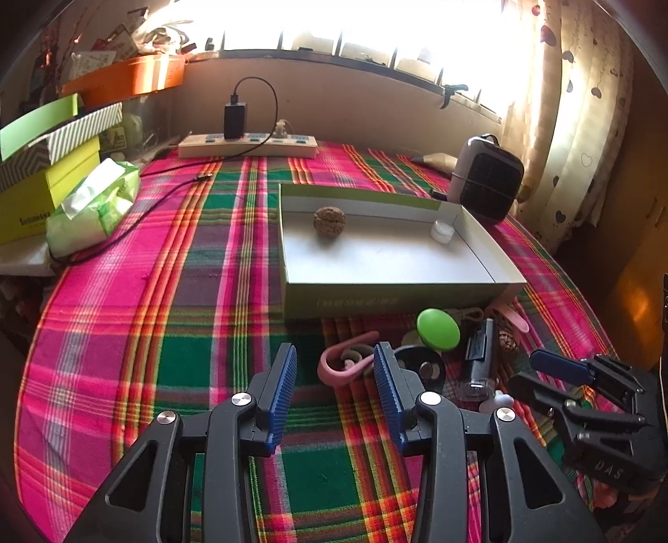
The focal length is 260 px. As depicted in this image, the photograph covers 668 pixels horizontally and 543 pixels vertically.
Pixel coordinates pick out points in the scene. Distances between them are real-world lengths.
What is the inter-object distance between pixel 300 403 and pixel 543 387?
0.150m

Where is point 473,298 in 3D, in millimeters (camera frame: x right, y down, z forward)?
(122, 12, 202)

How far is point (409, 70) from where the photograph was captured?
1.544 ft

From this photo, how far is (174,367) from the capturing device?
134mm

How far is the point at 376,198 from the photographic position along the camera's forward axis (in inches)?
11.07

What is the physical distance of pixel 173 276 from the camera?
0.183 meters

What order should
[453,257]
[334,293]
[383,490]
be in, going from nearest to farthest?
[383,490]
[334,293]
[453,257]

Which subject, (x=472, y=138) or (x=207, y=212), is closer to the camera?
(x=207, y=212)

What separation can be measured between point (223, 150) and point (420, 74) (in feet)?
1.751

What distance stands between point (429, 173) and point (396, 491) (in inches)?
22.83

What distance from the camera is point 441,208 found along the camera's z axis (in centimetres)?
30.6

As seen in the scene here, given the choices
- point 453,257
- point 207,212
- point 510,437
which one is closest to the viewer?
point 510,437

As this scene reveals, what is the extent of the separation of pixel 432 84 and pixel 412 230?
52.1cm

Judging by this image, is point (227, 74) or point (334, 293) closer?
point (334, 293)

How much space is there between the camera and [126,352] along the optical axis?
12.9 cm

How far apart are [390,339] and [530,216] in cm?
94.3

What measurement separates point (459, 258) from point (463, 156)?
0.179 metres

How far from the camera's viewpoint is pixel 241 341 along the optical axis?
15.9 centimetres

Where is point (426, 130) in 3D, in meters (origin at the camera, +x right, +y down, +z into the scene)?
(0.250, -0.416, 0.575)

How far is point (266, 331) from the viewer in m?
0.168

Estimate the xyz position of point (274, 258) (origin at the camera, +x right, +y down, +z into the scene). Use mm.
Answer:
(-52, -22, 218)

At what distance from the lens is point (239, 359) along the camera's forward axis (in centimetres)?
15.0

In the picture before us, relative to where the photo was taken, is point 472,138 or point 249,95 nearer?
point 472,138
